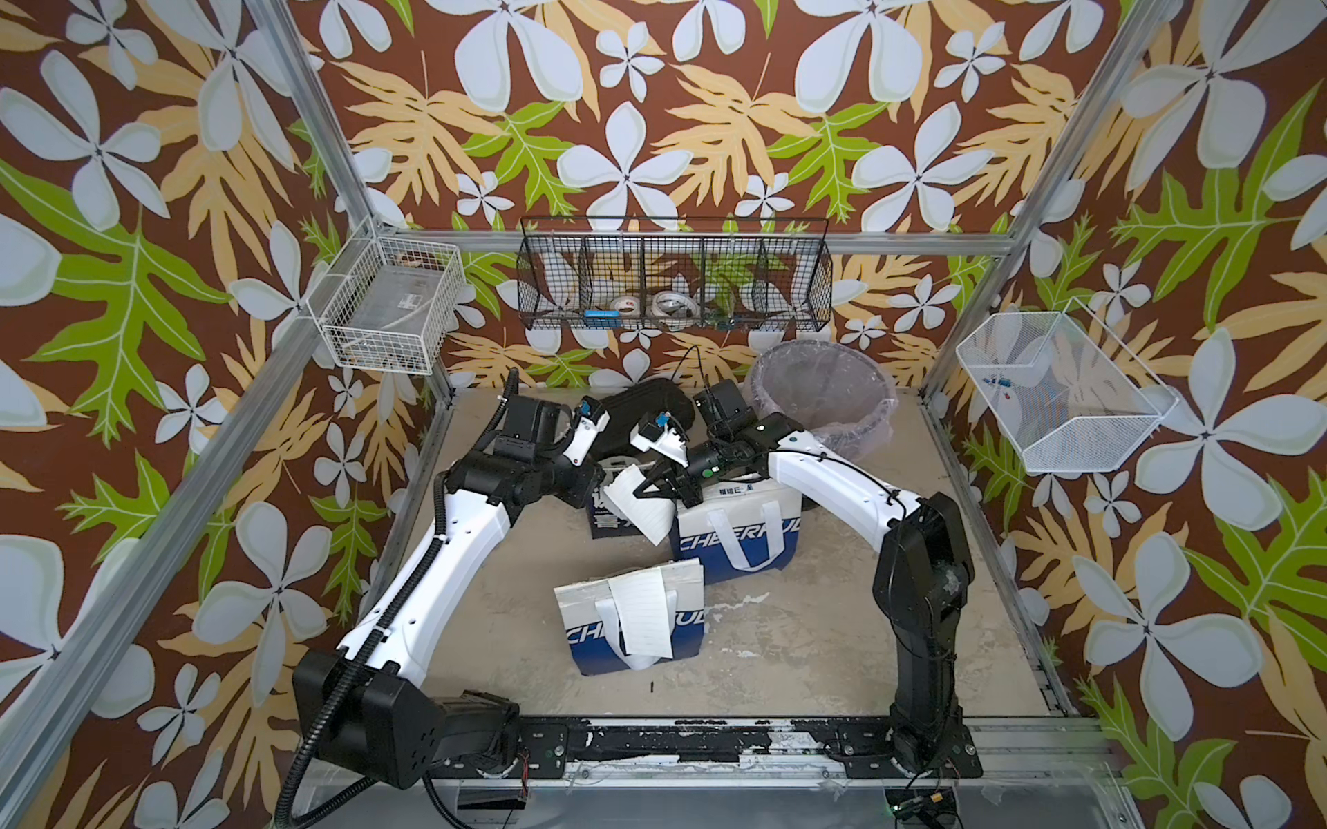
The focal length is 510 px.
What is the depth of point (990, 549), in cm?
102.1
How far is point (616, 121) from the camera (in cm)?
80.4
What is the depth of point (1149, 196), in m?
0.71
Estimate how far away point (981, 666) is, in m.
0.84
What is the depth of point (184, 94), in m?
0.59
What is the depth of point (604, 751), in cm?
76.1
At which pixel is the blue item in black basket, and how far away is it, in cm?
(594, 318), 91.5 cm
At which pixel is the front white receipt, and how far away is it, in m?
(640, 599), 0.678 m
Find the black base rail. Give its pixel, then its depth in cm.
(742, 746), 76.5 cm
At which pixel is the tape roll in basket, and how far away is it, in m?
(675, 308), 0.994 m
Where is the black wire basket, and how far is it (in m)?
(621, 274), 0.995 m
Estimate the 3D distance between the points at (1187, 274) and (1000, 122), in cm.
36.5
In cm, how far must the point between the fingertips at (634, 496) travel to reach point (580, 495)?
12.6
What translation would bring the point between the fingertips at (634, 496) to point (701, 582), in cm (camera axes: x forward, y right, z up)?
-12.1, 9.7, -10.4
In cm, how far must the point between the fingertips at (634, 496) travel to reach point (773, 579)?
31.9
